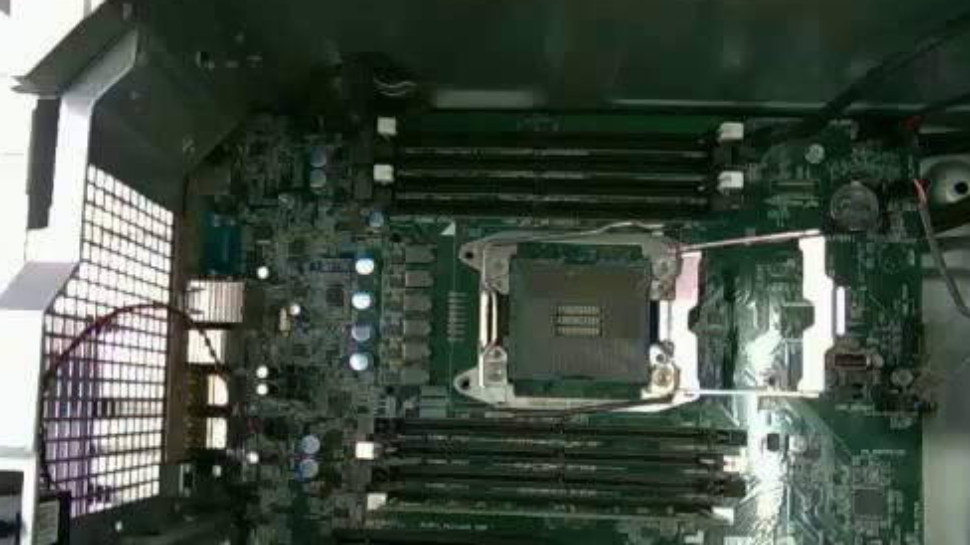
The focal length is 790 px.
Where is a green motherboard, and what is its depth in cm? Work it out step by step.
Pixel: (758, 502)
Edges: (221, 464), (919, 453)
Apparent span = √((919 - 221)² + (464 - 453)²) = 698 px
Physical span ≈ 28.8 cm
Depth = focal length · physical span / apparent span = 790 · 28.8 / 698 = 32.6 cm
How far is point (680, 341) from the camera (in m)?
0.316
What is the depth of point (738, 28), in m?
0.261
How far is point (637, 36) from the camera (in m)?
0.271
